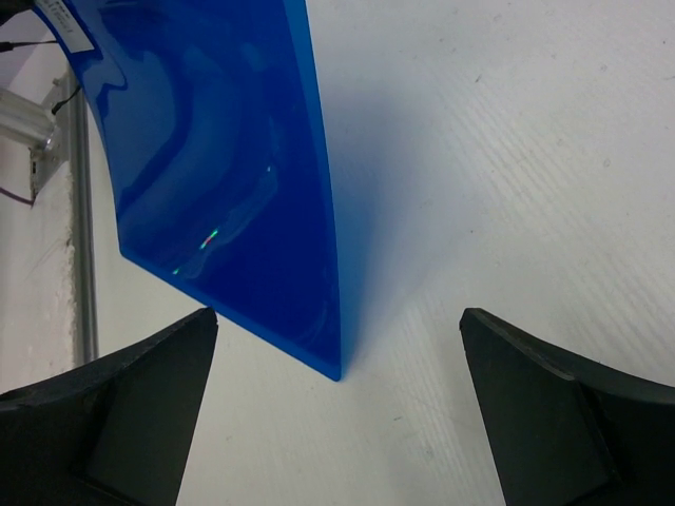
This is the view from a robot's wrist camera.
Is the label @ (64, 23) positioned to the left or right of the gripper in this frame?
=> left
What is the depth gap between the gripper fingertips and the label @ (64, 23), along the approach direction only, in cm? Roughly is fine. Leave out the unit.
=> 26
